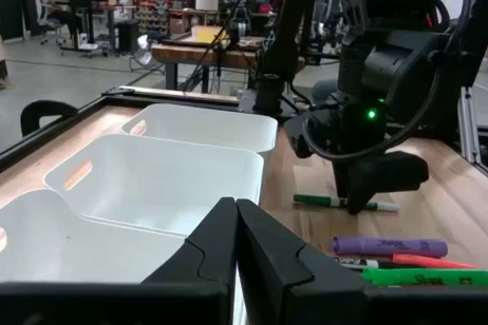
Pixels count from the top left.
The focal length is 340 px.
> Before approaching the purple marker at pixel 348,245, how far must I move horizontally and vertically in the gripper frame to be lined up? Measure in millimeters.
132 millimetres right, 151 millimetres down.
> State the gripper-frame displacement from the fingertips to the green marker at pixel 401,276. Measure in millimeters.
166 millimetres right, 156 millimetres down, 161 millimetres forward.
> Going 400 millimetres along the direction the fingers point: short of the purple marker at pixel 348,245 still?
No.
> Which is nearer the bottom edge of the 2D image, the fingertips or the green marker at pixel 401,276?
The green marker at pixel 401,276.
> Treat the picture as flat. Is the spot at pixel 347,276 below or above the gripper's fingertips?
Below.
